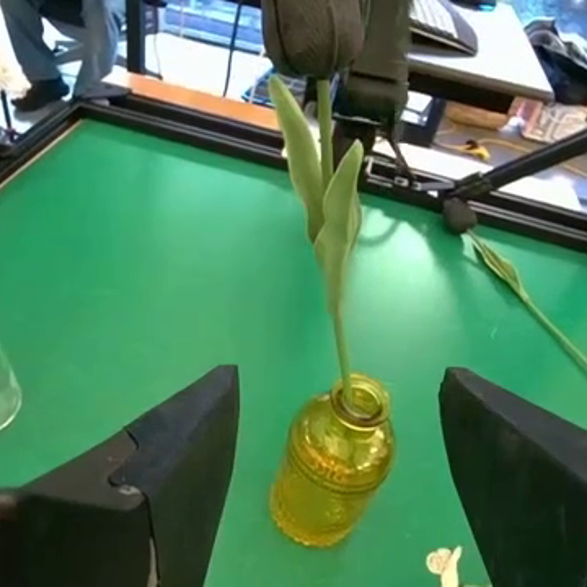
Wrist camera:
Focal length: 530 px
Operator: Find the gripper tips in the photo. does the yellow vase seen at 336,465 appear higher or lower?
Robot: Lower.
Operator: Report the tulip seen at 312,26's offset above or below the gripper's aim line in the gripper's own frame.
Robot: Up 81 millimeters.
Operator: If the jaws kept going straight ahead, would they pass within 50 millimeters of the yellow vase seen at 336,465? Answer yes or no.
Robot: No.
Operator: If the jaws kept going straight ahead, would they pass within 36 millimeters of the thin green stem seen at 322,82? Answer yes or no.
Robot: No.
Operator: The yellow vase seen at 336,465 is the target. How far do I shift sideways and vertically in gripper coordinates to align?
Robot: Right 19 millimeters and down 127 millimeters.
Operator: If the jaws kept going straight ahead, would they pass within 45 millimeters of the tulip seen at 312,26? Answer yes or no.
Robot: No.
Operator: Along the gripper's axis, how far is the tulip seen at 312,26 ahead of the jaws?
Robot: 97 millimeters.
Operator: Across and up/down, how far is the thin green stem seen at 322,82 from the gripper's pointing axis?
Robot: Right 4 millimeters and up 64 millimeters.
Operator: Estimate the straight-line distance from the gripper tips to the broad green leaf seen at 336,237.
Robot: 118 millimeters.
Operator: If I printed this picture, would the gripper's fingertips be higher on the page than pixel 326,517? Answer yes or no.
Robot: Yes.
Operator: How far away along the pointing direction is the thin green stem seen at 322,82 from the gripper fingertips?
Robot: 103 millimeters.
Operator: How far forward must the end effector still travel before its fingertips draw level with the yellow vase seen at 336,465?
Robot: 141 millimeters.
